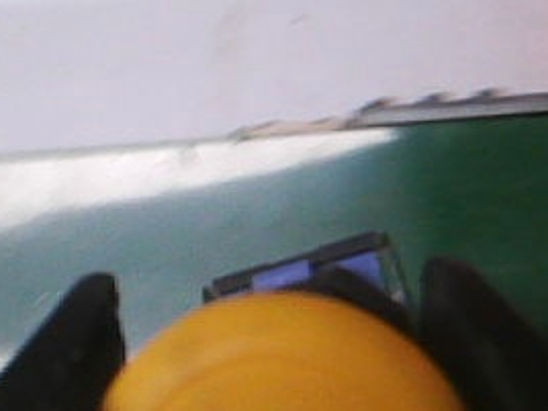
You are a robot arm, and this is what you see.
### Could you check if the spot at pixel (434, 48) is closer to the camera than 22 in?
yes

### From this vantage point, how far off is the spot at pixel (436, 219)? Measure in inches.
10.0 in from the camera.

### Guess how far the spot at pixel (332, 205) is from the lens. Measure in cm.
About 25.8 cm from the camera.

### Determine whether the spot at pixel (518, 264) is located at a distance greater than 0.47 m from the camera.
no

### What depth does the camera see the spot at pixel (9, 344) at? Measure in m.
It's 0.269 m away.

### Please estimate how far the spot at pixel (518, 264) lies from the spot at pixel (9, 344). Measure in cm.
Approximately 13.1 cm.

